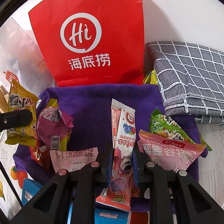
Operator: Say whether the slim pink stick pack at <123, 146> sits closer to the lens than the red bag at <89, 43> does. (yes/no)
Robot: Yes
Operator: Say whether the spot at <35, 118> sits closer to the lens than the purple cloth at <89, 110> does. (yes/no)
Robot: Yes
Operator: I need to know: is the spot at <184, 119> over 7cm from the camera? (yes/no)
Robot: Yes
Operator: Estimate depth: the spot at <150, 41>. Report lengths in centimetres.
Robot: 23.7cm
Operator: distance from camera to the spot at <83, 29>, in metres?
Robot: 0.139m
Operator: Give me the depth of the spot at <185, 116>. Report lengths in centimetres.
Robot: 13.8cm
